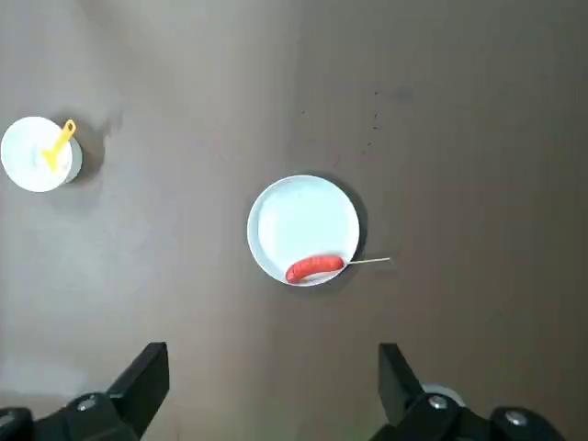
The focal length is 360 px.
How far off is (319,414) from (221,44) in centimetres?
66.0

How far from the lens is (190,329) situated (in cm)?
63.2

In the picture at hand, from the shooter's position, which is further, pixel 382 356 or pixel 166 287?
pixel 166 287

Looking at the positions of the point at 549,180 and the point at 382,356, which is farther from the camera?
the point at 549,180

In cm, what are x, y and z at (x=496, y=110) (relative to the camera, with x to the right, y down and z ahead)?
(32.4, -17.9, 56.8)

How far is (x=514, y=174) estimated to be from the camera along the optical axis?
577mm

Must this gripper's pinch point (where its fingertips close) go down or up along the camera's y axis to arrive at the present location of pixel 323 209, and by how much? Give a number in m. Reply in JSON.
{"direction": "up", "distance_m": 0.076}

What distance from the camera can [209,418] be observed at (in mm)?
647

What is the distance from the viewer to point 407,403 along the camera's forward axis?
104mm

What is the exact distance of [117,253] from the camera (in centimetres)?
62.3

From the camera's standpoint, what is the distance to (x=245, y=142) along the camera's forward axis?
1.945ft

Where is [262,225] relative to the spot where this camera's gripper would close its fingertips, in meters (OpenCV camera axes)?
(-0.047, -0.049, 0.446)

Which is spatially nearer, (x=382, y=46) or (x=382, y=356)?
(x=382, y=356)

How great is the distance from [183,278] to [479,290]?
50.9 cm

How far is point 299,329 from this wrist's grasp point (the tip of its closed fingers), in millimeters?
485

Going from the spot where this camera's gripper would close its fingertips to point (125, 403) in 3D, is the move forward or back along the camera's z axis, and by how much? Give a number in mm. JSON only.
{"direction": "back", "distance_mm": 50}

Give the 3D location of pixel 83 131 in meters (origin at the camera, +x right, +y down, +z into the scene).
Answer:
(-0.363, -0.154, 0.604)

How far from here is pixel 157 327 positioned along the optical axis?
63.4 centimetres

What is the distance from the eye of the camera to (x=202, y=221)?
0.611 metres

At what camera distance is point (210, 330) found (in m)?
0.630

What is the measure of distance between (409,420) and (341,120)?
540 mm

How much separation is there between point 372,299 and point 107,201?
1.605ft

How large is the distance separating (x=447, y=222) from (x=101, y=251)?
599 mm

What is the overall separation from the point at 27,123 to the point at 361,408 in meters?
0.740

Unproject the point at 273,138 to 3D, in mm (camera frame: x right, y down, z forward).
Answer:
(-36, -139, 590)
